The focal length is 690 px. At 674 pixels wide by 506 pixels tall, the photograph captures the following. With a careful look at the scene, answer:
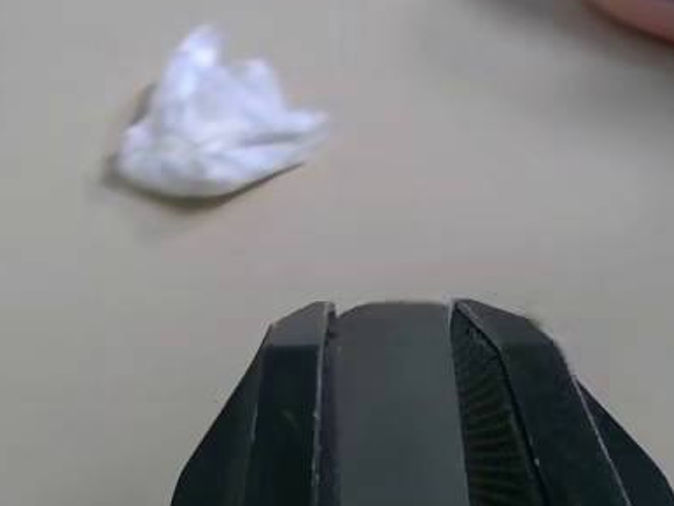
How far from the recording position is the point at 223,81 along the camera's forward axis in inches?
10.95

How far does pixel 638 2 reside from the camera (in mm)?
332

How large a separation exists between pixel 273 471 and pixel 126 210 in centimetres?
18.8

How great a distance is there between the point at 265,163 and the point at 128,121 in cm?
6.7

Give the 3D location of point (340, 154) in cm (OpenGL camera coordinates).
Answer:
(0.1, 3.7, -26.1)

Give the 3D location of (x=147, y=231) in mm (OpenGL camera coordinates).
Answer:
(-61, 7, -226)

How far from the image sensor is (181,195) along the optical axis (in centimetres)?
24.1

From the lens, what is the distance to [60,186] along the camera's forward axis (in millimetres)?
244

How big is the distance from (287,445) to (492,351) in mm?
25

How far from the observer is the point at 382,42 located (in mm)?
329

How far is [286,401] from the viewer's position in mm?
69

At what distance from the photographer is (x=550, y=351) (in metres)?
0.075

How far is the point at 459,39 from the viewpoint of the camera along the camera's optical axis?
1.098ft

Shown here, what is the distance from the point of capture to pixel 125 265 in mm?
215

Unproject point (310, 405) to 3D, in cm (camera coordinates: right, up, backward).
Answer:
(-0.3, -1.5, -6.8)
